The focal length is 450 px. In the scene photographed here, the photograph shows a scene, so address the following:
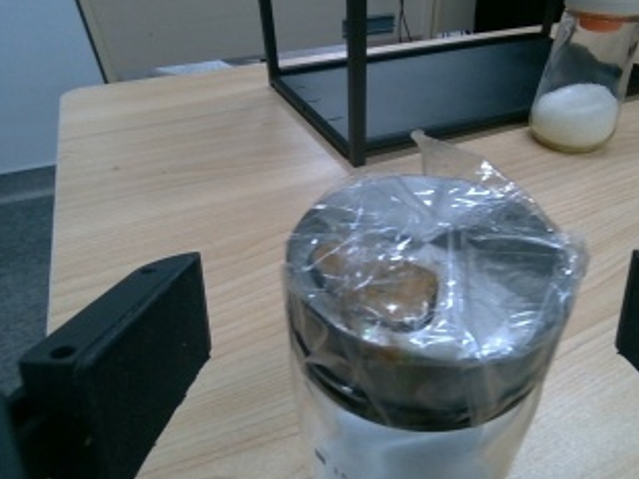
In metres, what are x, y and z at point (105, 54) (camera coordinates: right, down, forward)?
(-0.666, -0.581, 1.464)

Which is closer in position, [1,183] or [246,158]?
[246,158]

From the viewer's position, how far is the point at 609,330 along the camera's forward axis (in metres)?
0.204

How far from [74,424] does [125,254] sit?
0.793 ft

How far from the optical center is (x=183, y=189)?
34.6 centimetres

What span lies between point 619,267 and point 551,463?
133mm

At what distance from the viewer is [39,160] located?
156.0 centimetres

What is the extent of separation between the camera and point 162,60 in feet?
5.069

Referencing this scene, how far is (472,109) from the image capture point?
0.420 metres

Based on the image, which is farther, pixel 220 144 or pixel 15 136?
pixel 15 136

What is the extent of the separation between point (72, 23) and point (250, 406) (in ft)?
5.072

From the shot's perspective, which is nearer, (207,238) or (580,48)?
(207,238)

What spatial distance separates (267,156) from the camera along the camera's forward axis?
38.8 centimetres

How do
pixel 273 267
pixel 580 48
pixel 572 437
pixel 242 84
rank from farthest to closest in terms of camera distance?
pixel 242 84
pixel 580 48
pixel 273 267
pixel 572 437

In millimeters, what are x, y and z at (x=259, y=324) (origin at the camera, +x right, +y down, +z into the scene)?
(-31, 45, 239)

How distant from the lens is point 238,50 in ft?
5.293

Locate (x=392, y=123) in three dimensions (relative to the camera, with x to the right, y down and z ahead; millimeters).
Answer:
(66, -104, 396)

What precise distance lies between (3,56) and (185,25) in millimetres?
515

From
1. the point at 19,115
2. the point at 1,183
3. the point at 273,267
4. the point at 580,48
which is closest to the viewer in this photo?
the point at 273,267

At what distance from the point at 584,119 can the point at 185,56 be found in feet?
4.848

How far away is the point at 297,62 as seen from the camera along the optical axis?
546mm

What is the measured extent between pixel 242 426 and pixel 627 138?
0.409 metres

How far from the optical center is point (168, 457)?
0.604ft
